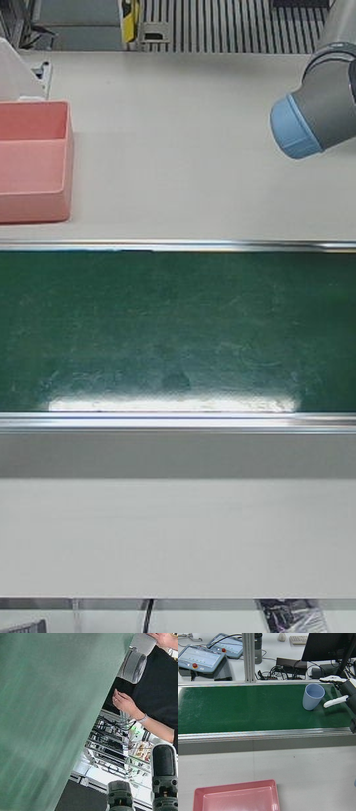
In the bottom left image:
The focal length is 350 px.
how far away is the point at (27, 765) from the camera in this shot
About 6.7 inches.
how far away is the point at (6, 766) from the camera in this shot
About 5.6 inches.
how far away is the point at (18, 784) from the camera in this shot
About 6.7 inches.
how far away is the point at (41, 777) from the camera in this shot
About 8.7 inches.
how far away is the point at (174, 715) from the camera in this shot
About 72.5 inches.
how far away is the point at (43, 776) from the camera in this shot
About 8.9 inches.
